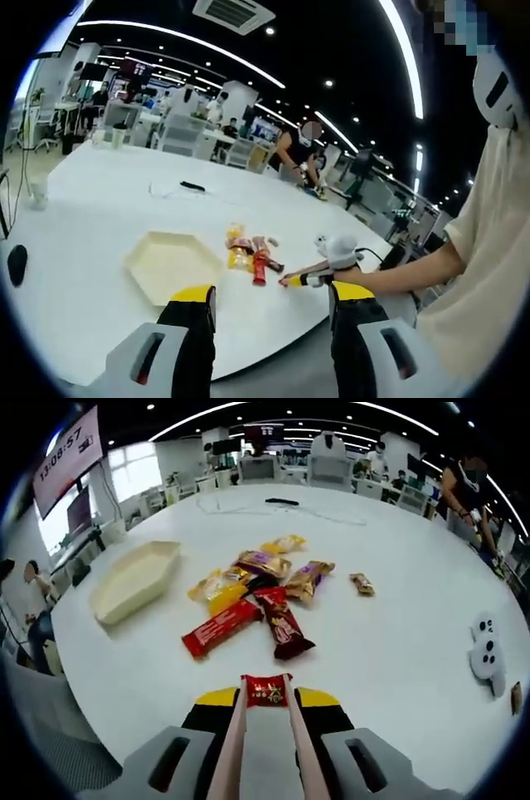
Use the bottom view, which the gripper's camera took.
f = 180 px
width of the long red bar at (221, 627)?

About 2.6 cm

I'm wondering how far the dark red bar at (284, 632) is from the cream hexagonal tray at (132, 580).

About 29.9 cm

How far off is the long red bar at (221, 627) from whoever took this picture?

About 16.9 cm

